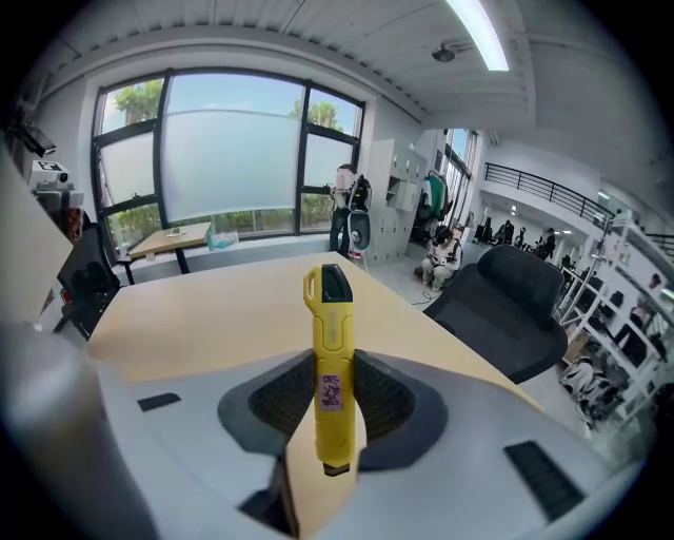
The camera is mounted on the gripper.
Q: Please estimate how far the yellow utility knife at [330, 365] lies from pixel [424, 141]. I need it in m.
A: 3.89 m.
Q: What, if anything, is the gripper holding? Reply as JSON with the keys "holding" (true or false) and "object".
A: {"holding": true, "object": "yellow and black utility knife"}
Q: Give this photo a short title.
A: Robot gripper in a bright workshop
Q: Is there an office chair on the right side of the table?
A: Yes, there is a black office chair to the right of the table.
